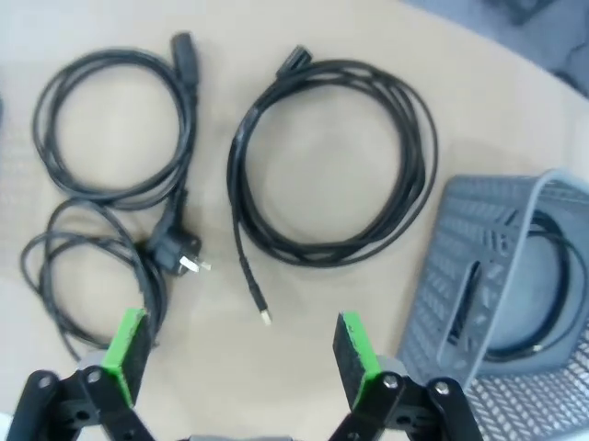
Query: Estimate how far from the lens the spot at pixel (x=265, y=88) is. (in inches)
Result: 10.0 inches
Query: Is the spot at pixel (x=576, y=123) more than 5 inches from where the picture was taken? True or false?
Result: True
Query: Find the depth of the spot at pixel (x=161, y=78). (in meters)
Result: 0.242 meters
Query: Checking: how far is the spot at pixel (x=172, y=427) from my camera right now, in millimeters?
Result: 319 millimeters
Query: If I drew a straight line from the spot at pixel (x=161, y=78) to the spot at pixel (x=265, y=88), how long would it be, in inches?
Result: 3.4 inches
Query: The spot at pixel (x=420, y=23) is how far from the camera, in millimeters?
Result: 244 millimeters
